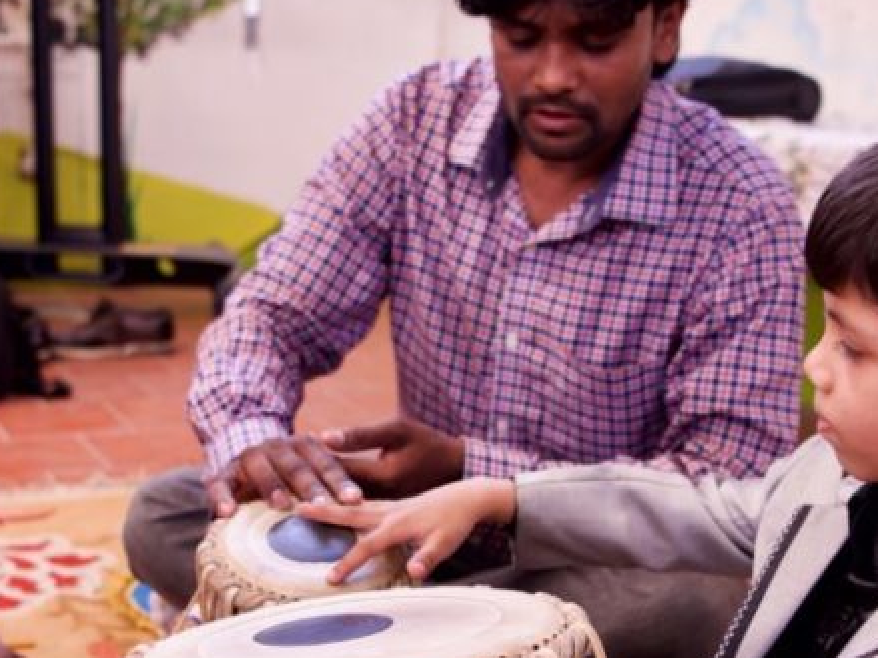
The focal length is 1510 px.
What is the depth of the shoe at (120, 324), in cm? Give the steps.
Edges: (51, 334), (175, 334)
True size across the line of sight ≈ 35.4 cm
Size in the image = 175 - 51 = 124 px
Distance = focal length · true size / size in the image = 1510 · 35.4 / 124 = 431.1 cm
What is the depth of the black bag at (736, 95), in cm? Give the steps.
Edges: (668, 76), (822, 103)
True size across the line of sight ≈ 35.0 cm
Size in the image = √((822 - 668)² + (103 - 76)²) = 156 px
Distance = focal length · true size / size in the image = 1510 · 35.0 / 156 = 338.8 cm
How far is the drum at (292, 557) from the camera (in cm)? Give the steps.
Edges: (188, 607), (403, 566)
True size across the line of sight ≈ 20.2 cm
Size in the image = √((403 - 188)² + (607 - 566)²) = 219 px
Distance = focal length · true size / size in the image = 1510 · 20.2 / 219 = 139.3 cm
